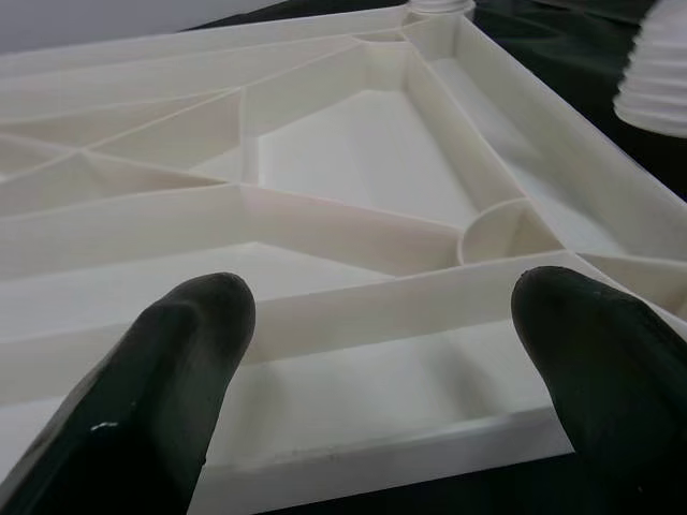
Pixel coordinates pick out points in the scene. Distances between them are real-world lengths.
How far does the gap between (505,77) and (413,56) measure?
0.056 metres

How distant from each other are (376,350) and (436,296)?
26 millimetres

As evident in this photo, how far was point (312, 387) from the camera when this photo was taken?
0.432ft

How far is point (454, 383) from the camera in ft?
0.425

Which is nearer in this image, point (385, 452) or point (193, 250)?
point (385, 452)

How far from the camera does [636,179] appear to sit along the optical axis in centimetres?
15.2

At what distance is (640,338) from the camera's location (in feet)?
0.218

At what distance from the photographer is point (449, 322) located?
0.140 metres

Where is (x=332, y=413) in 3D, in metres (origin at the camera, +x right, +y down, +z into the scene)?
(-0.005, 0.045, 0.125)

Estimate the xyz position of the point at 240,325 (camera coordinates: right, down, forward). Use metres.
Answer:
(-0.023, 0.015, 0.093)

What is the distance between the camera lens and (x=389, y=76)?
268 millimetres

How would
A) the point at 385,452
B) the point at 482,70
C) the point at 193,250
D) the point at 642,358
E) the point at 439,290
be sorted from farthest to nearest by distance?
the point at 482,70
the point at 193,250
the point at 439,290
the point at 385,452
the point at 642,358

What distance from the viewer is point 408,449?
0.102m

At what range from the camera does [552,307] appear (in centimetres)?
8.5

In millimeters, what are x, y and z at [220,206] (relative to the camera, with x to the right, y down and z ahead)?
(-50, -20, 169)

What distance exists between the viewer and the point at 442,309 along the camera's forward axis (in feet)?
0.450

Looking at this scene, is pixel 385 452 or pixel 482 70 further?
pixel 482 70

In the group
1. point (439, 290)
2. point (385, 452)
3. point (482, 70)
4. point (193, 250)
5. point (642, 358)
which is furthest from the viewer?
point (482, 70)

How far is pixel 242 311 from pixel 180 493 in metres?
0.037

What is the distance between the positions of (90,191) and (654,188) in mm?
222

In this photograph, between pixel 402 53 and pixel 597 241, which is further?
pixel 402 53

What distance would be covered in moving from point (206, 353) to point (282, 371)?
0.065 meters

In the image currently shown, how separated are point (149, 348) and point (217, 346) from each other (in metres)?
0.017
